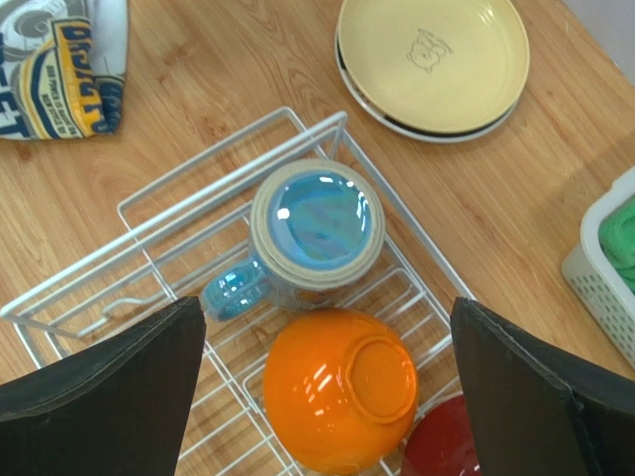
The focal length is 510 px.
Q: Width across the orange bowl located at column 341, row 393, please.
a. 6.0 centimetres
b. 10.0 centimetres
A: b
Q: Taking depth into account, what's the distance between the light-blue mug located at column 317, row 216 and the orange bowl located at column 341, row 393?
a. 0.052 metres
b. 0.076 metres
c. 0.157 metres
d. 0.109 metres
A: d
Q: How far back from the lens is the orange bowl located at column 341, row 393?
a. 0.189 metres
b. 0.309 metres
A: b
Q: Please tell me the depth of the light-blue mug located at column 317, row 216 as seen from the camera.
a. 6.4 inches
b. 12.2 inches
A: b
